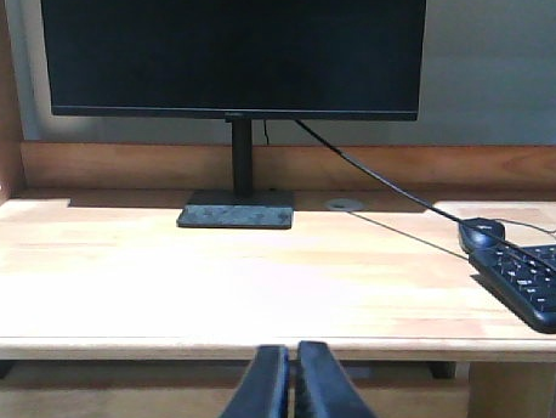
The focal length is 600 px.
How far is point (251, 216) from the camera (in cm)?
95.2
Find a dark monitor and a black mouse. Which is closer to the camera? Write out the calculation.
Dark monitor: pixel (238, 44), depth: about 89.2 cm
Black mouse: pixel (474, 238), depth: about 81.1 cm
Comparison: 81.1 < 89.2
Answer: black mouse
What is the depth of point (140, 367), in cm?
63.6
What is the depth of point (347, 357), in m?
0.633
